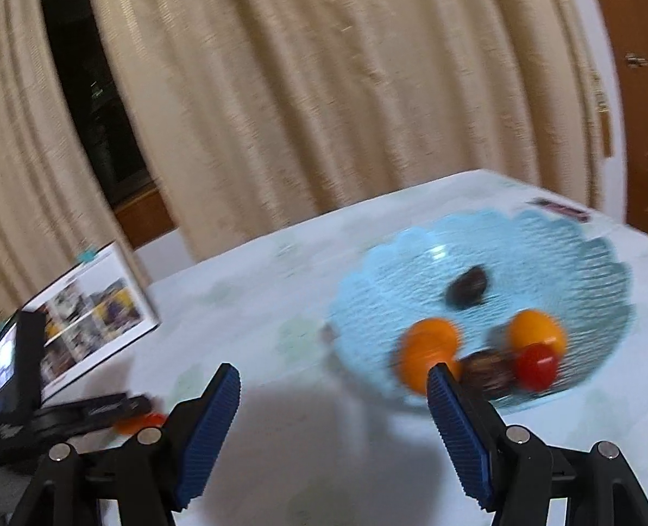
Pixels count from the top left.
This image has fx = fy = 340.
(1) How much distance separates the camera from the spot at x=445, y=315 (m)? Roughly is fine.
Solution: About 0.26 metres
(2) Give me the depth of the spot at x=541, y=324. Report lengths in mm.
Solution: About 173 millimetres
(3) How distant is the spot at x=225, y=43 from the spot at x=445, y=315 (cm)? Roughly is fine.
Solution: About 70 centimetres
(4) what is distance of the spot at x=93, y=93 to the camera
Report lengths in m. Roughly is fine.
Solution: About 0.83 metres
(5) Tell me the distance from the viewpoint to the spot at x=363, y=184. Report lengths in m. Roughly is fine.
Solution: About 0.80 metres
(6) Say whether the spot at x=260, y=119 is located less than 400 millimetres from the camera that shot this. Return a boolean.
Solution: False
